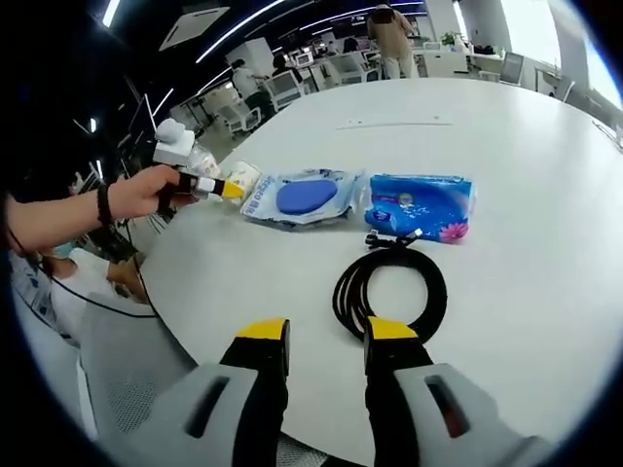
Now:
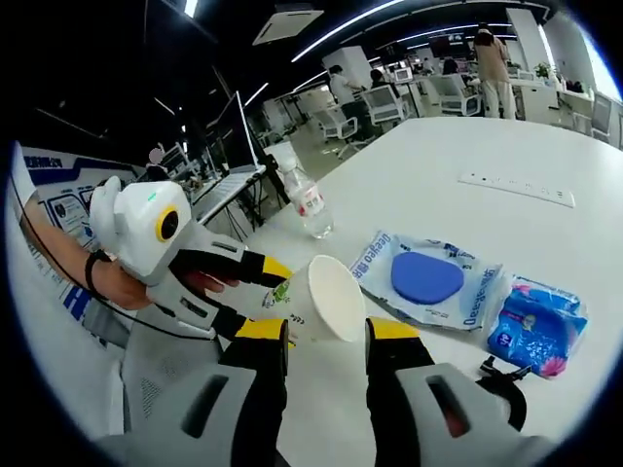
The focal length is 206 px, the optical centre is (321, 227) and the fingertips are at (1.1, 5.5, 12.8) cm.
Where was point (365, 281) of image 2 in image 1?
[256, 213]
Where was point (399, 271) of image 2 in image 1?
[283, 198]
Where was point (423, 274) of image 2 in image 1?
[302, 193]
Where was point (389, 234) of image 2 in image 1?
[274, 176]
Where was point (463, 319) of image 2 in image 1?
[337, 210]
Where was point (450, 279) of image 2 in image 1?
[325, 190]
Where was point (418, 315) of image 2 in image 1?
[299, 220]
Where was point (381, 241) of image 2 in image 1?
[266, 182]
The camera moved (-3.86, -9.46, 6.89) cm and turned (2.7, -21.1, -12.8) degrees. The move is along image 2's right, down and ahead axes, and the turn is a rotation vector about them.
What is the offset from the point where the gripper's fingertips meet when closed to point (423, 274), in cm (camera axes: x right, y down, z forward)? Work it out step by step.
In image 1: (302, 193)
Lens distortion: too large to triangulate
Depth ≈ 24.5 cm
Right of the camera ≈ 13.7 cm
Down from the camera ≈ 6.3 cm
From the fingertips = (right, down, depth) − fingertips = (13.7, 6.3, 24.5) − (1.1, 5.5, 12.8) = (12.6, 0.8, 11.7) cm
Between the fingers? no
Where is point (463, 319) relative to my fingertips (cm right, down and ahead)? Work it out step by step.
In image 1: (337, 210)
Lens distortion: too large to triangulate
Depth ≈ 16.8 cm
Right of the camera ≈ 15.6 cm
Down from the camera ≈ 10.1 cm
From the fingertips = (right, down, depth) − fingertips = (15.6, 10.1, 16.8) − (1.1, 5.5, 12.8) = (14.5, 4.6, 4.0) cm
Between the fingers? no
